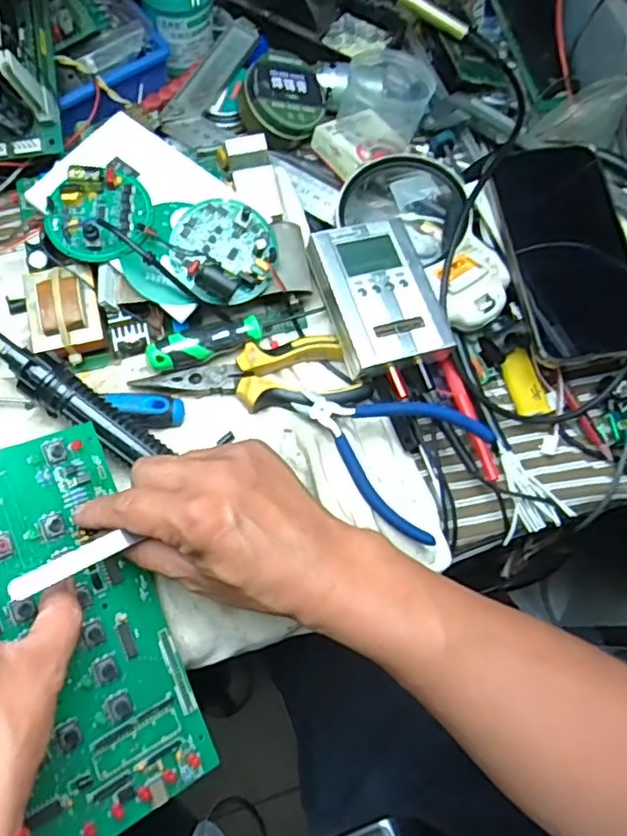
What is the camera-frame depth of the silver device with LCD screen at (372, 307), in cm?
41.8
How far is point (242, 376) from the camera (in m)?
0.399
